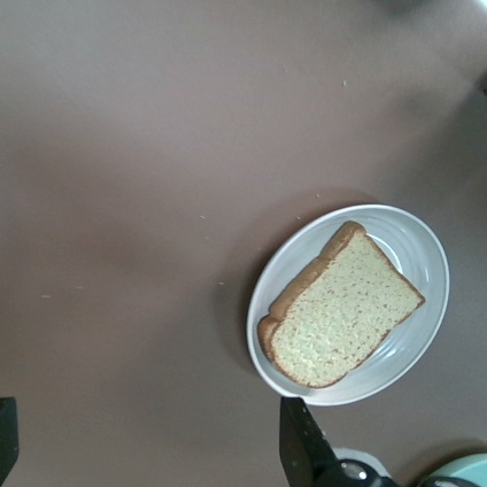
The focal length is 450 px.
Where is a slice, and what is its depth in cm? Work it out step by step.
Pixel: (333, 314)
Opposite edges: (277, 367), (387, 259)
Size in pixels = √((387 − 277)² + (367 − 259)²) = 154 px
Real size ≈ 13.9 cm
Depth = focal length × real size / size in pixels = 450 × 13.9 / 154 = 40.6 cm
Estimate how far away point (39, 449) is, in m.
0.405
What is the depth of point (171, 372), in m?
0.408
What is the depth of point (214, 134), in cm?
34.7
